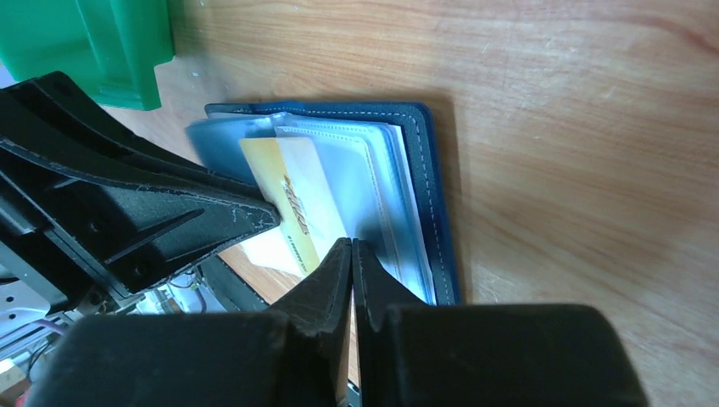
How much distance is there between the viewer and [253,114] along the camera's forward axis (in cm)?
17.1

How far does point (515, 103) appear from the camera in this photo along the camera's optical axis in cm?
8.7

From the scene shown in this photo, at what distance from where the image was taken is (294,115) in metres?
0.15

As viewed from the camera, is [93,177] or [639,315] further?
[93,177]

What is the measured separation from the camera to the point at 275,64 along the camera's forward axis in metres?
0.15

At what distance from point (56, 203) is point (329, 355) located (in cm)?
15.8

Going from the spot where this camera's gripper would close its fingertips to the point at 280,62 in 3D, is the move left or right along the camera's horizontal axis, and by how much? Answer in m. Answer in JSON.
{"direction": "left", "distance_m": 0.025}

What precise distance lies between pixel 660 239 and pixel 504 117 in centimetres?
4.3

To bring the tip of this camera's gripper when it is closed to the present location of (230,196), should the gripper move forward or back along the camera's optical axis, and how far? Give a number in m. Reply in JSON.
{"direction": "forward", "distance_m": 0.022}

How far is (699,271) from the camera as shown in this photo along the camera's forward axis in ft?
0.25

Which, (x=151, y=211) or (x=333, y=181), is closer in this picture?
(x=333, y=181)

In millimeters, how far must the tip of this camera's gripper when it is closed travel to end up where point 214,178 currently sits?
76

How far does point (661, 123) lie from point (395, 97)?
0.07m

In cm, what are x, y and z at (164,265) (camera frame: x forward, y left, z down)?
(18.3, 9.7, 3.3)

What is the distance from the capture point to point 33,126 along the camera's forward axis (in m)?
0.14

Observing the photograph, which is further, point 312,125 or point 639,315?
point 312,125

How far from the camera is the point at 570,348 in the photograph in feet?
0.10

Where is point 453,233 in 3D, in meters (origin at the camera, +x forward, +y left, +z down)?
(0.123, -0.033, 0.011)

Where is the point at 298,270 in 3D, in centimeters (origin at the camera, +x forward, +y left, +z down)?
(20.3, 3.2, 3.9)

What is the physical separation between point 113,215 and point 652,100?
0.647 ft

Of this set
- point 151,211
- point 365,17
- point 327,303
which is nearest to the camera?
point 327,303

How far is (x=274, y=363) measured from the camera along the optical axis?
3.3cm

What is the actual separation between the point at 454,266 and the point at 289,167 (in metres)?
0.08

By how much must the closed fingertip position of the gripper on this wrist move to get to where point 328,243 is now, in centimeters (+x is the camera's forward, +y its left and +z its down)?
(1.6, 0.6, 0.1)

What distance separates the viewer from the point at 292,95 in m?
0.15

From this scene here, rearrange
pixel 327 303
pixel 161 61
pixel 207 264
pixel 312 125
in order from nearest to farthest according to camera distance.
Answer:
1. pixel 327 303
2. pixel 312 125
3. pixel 161 61
4. pixel 207 264

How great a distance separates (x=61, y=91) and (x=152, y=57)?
4.9 cm
